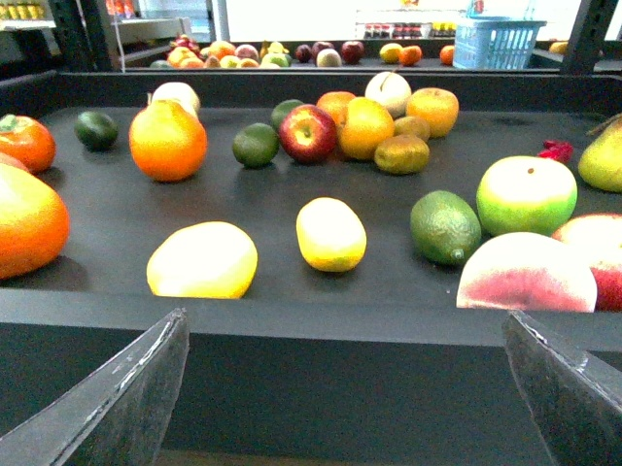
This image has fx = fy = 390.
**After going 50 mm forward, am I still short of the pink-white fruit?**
Yes.

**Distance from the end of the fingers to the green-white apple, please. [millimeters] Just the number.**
306

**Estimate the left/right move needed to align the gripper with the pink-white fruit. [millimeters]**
117 to the right

